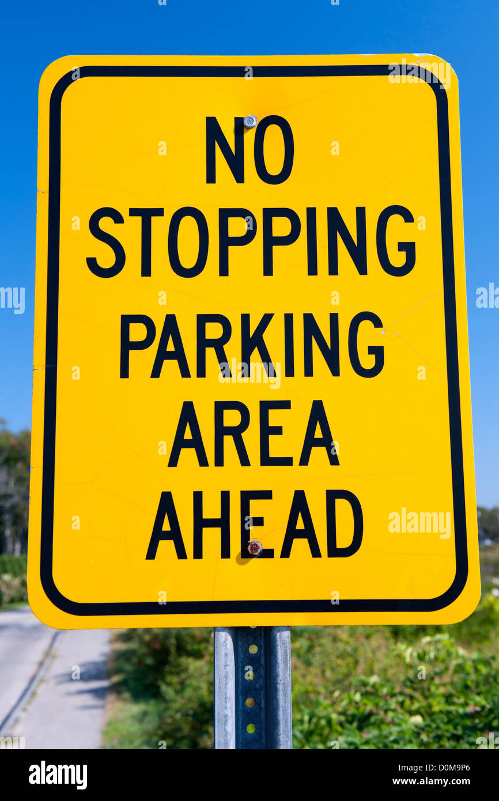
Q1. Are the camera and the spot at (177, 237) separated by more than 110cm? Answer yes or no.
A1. No

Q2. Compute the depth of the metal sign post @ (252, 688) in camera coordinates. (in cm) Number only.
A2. 62.8

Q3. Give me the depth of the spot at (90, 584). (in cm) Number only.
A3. 64.5

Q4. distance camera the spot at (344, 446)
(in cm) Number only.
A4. 65.6

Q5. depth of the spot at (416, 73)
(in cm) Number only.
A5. 71.1

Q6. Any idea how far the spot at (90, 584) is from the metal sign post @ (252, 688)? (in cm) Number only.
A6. 15.5

